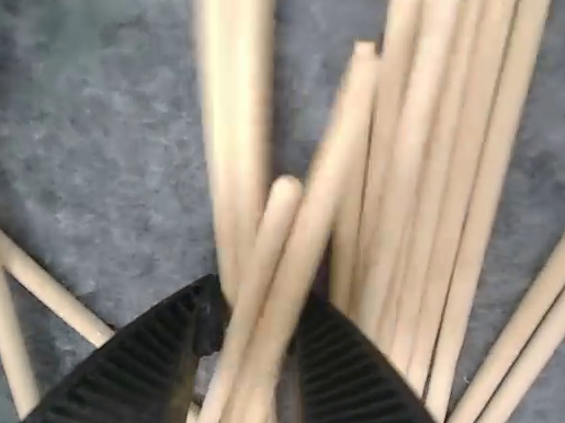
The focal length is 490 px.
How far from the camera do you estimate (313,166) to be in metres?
0.108

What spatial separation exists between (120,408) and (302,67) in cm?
7.2

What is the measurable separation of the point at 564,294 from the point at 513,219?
25mm

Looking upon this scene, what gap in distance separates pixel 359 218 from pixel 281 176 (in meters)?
0.019

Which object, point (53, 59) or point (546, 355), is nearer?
point (53, 59)

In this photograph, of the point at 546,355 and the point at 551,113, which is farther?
the point at 546,355

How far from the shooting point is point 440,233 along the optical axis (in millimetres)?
111

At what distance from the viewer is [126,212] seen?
4.36 inches

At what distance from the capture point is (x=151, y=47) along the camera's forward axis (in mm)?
96

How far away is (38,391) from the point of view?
0.132 metres

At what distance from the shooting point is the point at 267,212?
0.102 meters

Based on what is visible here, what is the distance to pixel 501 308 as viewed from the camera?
126 millimetres

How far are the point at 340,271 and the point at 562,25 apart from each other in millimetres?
66

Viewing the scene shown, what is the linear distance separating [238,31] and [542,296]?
9.5 centimetres

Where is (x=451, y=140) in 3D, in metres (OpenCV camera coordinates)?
(0.034, -0.014, 0.100)

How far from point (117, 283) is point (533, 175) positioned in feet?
0.324

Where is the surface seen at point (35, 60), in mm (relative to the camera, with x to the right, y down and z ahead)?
(-48, -30, 96)

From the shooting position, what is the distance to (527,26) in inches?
3.68

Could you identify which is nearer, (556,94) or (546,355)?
(556,94)

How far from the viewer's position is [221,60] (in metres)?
0.094

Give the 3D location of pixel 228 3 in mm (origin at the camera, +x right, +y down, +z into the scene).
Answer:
(-10, -37, 89)
